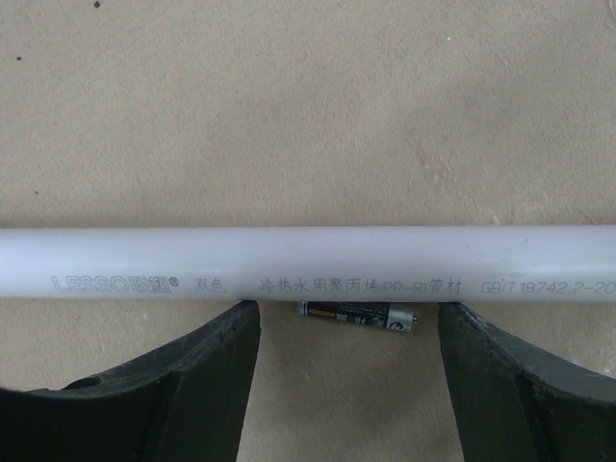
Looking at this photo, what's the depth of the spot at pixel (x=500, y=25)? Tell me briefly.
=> Roughly 15.6 centimeters from the viewpoint.
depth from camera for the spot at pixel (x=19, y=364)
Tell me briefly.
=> Looks like 17.7 centimeters.
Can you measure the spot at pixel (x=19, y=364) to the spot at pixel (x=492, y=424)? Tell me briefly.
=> Roughly 17.8 centimeters in a straight line.
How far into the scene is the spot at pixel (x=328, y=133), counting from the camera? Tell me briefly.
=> Close to 16.4 centimeters.
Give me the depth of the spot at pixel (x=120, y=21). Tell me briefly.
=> I'd estimate 18.7 centimeters.
